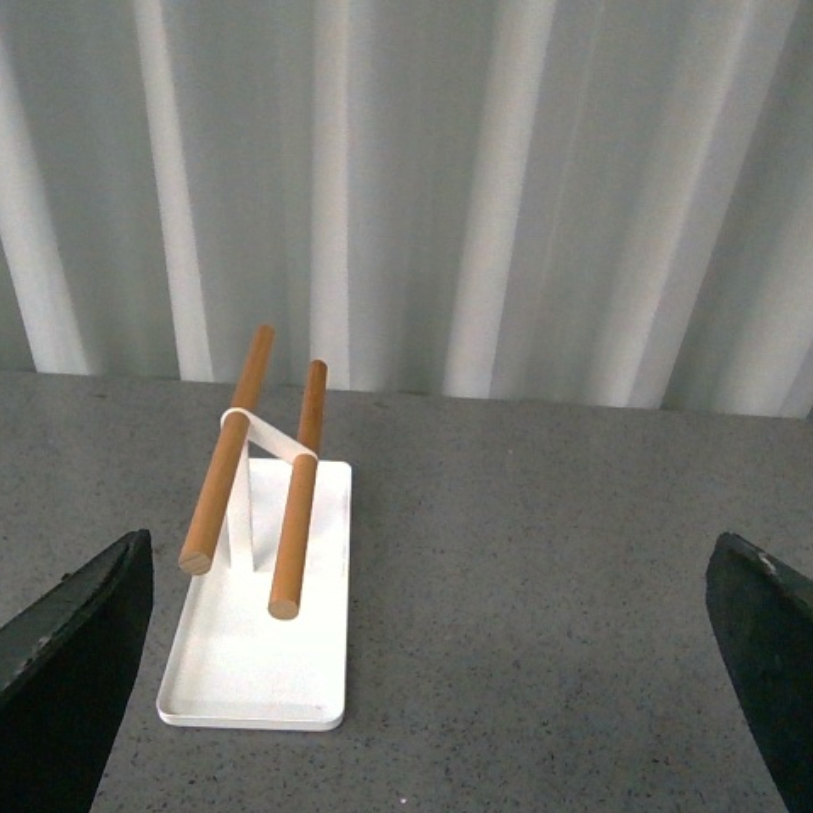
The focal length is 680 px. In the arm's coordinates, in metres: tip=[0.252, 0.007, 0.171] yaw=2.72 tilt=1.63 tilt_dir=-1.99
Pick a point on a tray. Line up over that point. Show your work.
Tray: pixel (253, 681)
Spot straight below the gripper: below the picture
Offset right in the picture ≈ -0.066 m
Offset up in the picture ≈ 0.210 m
Picture right, in the arm's axes = (cos(yaw), sin(yaw)) = (cos(2.72), sin(2.72)) = (-0.912, 0.409)
Picture up, in the arm's axes = (-sin(yaw), cos(yaw)) = (-0.409, -0.912)
Move = offset right * picture right + offset up * picture up = -0.066 * (-0.912, 0.409) + 0.210 * (-0.409, -0.912) = (-0.026, -0.219) m
Target = tip + move = (0.252, 0.007) + (-0.026, -0.219) = (0.226, -0.212) m
Distance to move = sqrt((-0.026)^2 + (-0.219)^2) = 0.221 m
Already lined up (within 0.02 m)? 0.221 >= 0.02, so no
